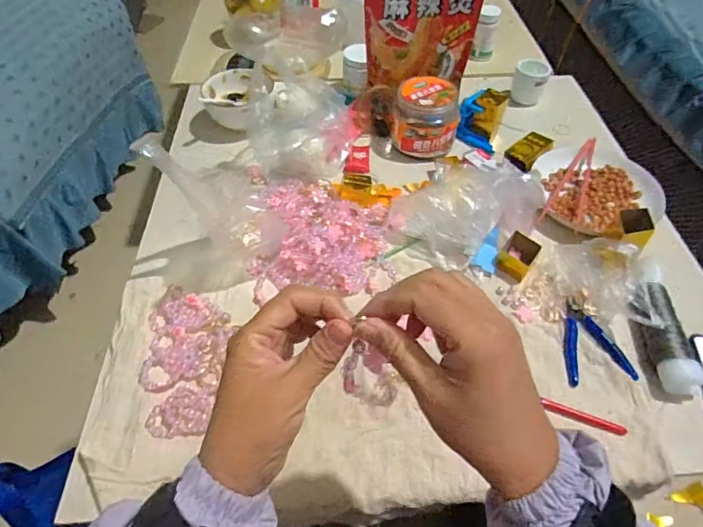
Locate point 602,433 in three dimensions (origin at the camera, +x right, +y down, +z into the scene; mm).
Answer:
(272, 183, 498)

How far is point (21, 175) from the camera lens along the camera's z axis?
1.06 metres

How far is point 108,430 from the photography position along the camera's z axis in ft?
1.69

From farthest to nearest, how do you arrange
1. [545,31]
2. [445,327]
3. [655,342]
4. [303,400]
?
[545,31], [655,342], [303,400], [445,327]

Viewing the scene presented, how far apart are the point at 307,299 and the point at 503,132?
26.55 inches

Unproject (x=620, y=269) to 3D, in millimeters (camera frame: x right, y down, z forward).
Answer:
(332, 7, 569)

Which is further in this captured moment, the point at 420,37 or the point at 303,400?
the point at 420,37

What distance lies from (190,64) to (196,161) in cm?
32.2

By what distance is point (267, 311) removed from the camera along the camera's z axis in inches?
11.91

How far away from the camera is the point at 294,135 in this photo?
0.72m

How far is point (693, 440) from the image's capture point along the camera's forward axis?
494mm

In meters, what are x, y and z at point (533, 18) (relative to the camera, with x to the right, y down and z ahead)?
(0.676, -0.907, 1.717)

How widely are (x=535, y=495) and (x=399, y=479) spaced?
0.25 meters

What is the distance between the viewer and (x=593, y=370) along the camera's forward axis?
547 millimetres

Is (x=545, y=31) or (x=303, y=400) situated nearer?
(x=303, y=400)

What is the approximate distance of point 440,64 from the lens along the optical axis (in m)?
0.81

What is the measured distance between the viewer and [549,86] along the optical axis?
0.94 m

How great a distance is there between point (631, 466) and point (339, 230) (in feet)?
1.43

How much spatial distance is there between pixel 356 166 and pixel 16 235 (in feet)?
2.54

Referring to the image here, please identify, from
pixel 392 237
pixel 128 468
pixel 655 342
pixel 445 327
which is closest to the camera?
pixel 445 327

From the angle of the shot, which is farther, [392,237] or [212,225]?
[392,237]

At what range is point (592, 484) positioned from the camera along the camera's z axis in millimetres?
251

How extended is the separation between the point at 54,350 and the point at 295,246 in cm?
92.5
